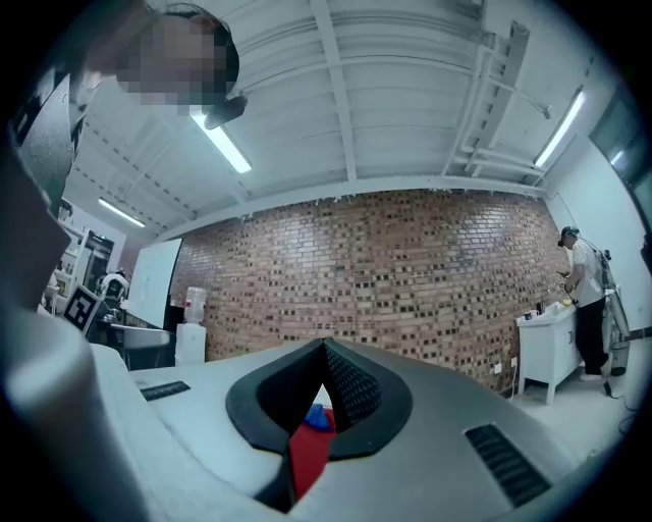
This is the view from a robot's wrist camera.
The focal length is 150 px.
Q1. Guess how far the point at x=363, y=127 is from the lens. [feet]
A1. 5.3ft.

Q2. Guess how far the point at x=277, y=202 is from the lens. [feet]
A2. 7.8ft.

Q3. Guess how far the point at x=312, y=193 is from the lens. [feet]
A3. 7.5ft.

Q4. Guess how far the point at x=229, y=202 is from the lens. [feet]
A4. 9.5ft.

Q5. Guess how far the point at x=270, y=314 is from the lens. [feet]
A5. 5.7ft.

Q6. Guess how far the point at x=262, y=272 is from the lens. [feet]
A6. 6.5ft.

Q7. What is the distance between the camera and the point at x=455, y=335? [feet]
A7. 4.0ft.

